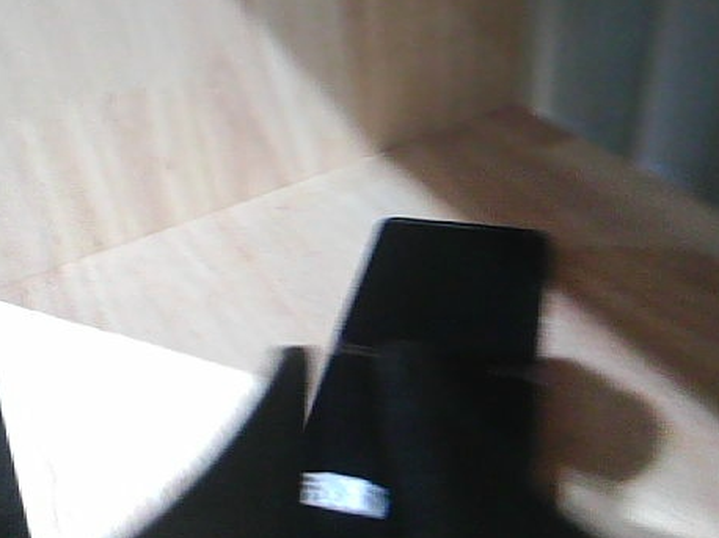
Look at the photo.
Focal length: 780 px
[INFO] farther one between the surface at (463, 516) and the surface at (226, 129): the surface at (226, 129)
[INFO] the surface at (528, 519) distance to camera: 7.5 cm
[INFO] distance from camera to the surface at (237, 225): 37.1 cm
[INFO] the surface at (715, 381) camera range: 28.4 cm
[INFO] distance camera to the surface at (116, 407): 28.8 cm
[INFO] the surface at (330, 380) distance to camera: 24.6 cm
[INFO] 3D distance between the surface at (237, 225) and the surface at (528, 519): 30.9 cm
